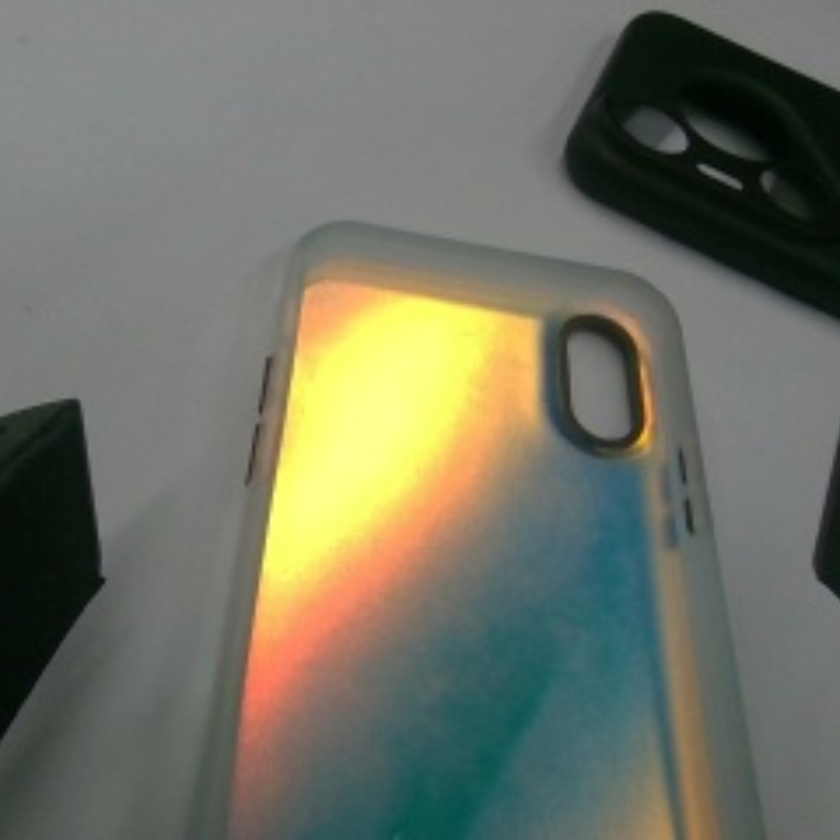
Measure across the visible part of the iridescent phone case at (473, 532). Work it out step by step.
Real size ≈ 7.9 cm
Endpoints: (246, 532), (708, 532)
Size in the image = 708 - 246 = 462 px
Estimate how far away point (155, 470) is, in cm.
11.9
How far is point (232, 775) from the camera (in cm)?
9.9
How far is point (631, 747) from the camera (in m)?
0.11
